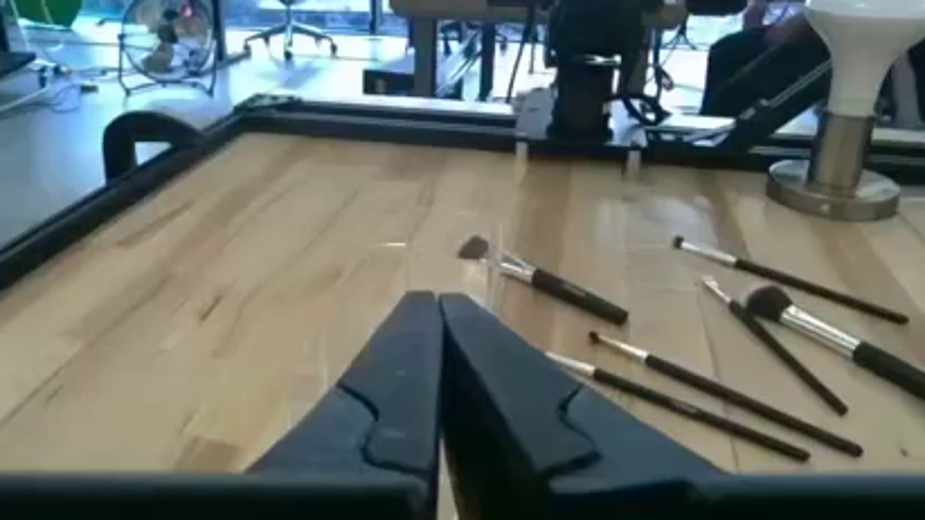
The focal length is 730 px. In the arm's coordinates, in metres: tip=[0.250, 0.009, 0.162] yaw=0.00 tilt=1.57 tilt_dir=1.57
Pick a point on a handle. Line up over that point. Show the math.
Handle: pixel (876, 361)
Where the gripper would land: below the picture
Offset right in the picture ≈ 0.256 m
Offset up in the picture ≈ 0.241 m
Picture right, in the arm's axes = (cos(yaw), sin(yaw)) = (cos(0.00), sin(0.00)) = (1.000, 0.000)
Picture up, in the arm's axes = (-sin(yaw), cos(yaw)) = (0.000, 1.000)
Move = offset right × picture right + offset up × picture up = 0.256 × (1.000, 0.000) + 0.241 × (0.000, 1.000) = (0.256, 0.241) m
New position = tip + move = (0.250, 0.009) + (0.256, 0.241) = (0.506, 0.250) m
Length of the move = √(0.256² + 0.241²) = 0.352 m
Lined up before the move (within 0.02 m)? 0.352 ≥ 0.02, so no
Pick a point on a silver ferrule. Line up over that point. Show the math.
Silver ferrule: pixel (802, 320)
Where the gripper would land: below the picture
Offset right in the picture ≈ 0.239 m
Offset up in the picture ≈ 0.285 m
Picture right, in the arm's axes = (cos(yaw), sin(yaw)) = (cos(0.00), sin(0.00)) = (1.000, 0.000)
Picture up, in the arm's axes = (-sin(yaw), cos(yaw)) = (0.000, 1.000)
Move = offset right × picture right + offset up × picture up = 0.239 × (1.000, 0.000) + 0.285 × (0.000, 1.000) = (0.239, 0.285) m
New position = tip + move = (0.250, 0.009) + (0.239, 0.285) = (0.489, 0.294) m
Length of the move = √(0.239² + 0.285²) = 0.372 m
Lined up before the move (within 0.02 m)? 0.372 ≥ 0.02, so no
